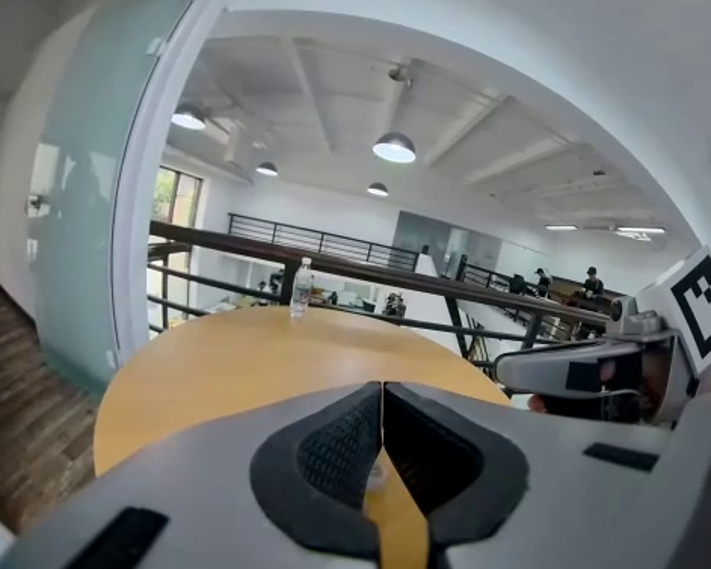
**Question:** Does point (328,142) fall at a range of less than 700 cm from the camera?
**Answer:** Yes.

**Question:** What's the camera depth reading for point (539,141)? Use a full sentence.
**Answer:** Measured from the camera, point (539,141) is 288 cm away.

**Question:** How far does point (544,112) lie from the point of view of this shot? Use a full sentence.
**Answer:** Measured from the camera, point (544,112) is 91 cm away.

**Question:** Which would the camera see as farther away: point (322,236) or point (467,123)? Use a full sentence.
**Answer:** Of point (322,236) and point (467,123), the camera is farther from point (322,236).

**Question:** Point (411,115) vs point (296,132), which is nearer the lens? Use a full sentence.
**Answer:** Of point (411,115) and point (296,132), the lower depth value goes to point (411,115).

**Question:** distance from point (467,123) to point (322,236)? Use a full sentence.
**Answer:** As the crow flies, point (467,123) to point (322,236) is 440 cm.

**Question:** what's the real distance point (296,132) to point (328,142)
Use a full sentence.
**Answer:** Point (296,132) and point (328,142) are 84 cm apart.

